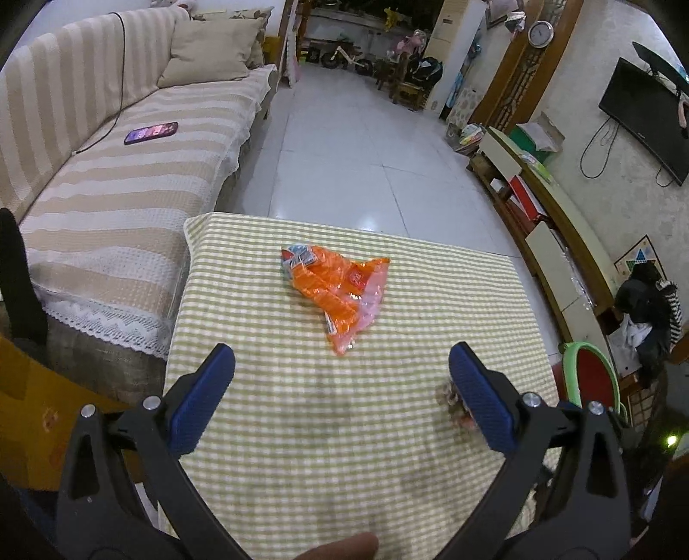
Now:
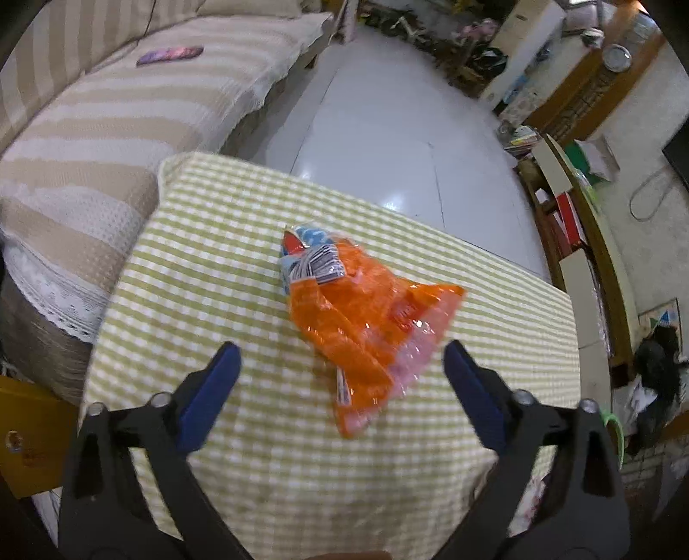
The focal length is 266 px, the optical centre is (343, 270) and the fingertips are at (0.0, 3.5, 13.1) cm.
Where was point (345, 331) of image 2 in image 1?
[323, 287]
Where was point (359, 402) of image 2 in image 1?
[340, 329]
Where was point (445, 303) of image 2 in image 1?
[380, 269]
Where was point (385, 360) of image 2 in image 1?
[350, 304]
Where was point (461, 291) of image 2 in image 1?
[388, 260]
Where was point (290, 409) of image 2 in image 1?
[303, 345]
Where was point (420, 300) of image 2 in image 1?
[363, 270]
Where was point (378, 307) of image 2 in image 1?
[338, 274]
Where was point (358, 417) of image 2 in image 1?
[342, 339]
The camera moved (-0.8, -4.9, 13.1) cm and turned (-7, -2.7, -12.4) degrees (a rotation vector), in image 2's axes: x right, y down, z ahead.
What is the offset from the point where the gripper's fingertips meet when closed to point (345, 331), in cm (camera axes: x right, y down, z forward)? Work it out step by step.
Same point in image 1: (323, 287)
Lens distortion: small
Corrected for the turn = (323, 287) rotated by (7, 2.7, 12.4) degrees = (336, 251)
Parallax in y = 251 - 331 = -80 px
Pixels from centre = 251 - 270 = -19 px
Depth = (focal length * move down - pixels from centre * move ahead) / parallax = (266 * (-4.9) - (-19) * 13.1) / (-80) = (-1303.4 - (-248.9)) / (-80) = -1054.5 / (-80) = 13.2 cm
Right of the camera = (x - centre x) * depth / focal length = (345 - 343) * 13.2 / 266 = 0.1 cm
Down from the camera = (y - centre y) * depth / focal length = (331 - 270) * 13.2 / 266 = 3.0 cm
From the fingertips = (right, down, depth) - fingertips = (0.1, 3.0, 13.2) - (0.0, 3.5, 13.1) = (0.1, -0.5, 0.1) cm
Between the fingers? yes
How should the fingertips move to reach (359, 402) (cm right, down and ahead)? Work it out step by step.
Same point in image 1: (340, 329)
Lens distortion: too large to triangulate
Depth: about 14.0 cm
Right of the camera: about 0.9 cm
Down from the camera: about 7.7 cm
From the fingertips = (right, down, depth) - fingertips = (0.9, 7.7, 14.0) - (0.0, 3.5, 13.1) = (0.9, 4.2, 0.9) cm
Between the fingers? no
